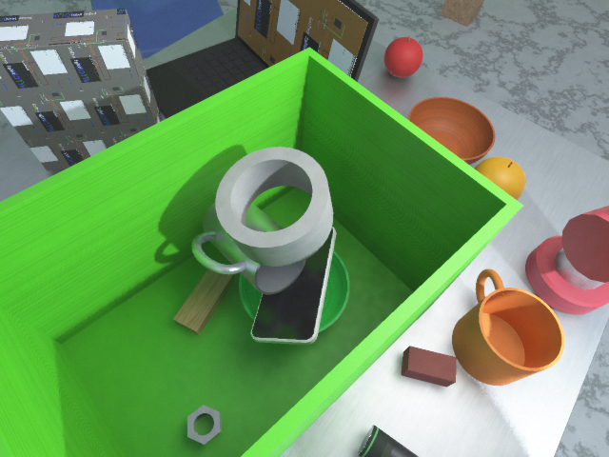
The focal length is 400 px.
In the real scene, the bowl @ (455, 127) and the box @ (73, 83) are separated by 56 centimetres, point to point.
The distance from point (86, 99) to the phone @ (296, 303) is 36 centimetres.
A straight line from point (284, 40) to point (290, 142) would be 25 centimetres long.
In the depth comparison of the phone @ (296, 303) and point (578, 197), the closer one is the phone @ (296, 303).
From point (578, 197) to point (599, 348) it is 104 centimetres.
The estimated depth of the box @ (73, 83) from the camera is 48 centimetres.
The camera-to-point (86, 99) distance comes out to 50 centimetres.
